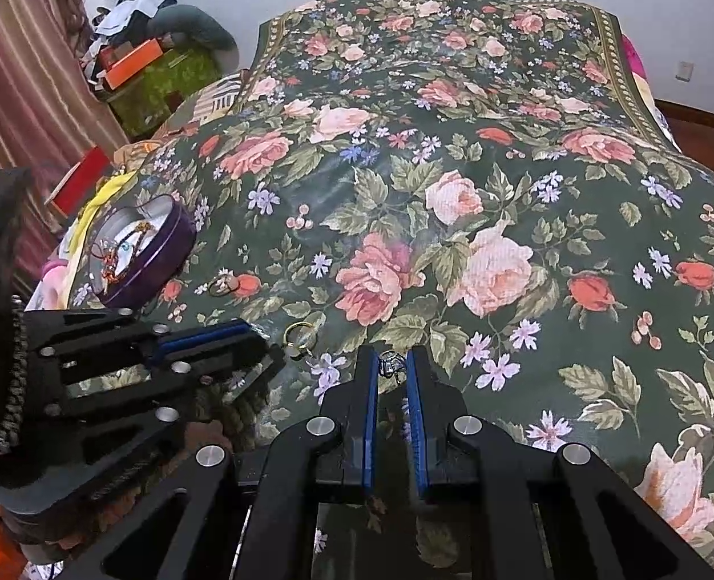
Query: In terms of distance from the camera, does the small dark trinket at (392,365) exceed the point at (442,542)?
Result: Yes.
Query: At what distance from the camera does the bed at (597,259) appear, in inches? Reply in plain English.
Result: The distance from the camera to the bed at (597,259) is 4.7 inches.
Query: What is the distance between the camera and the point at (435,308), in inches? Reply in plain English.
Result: Seen from the camera, the point at (435,308) lies at a depth of 6.3 inches.
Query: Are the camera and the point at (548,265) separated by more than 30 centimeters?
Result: No.
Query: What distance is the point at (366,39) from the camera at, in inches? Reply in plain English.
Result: From where the picture was taken, the point at (366,39) is about 21.5 inches away.
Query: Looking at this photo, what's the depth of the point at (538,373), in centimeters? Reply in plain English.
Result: The point at (538,373) lies at roughly 10.5 centimeters from the camera.
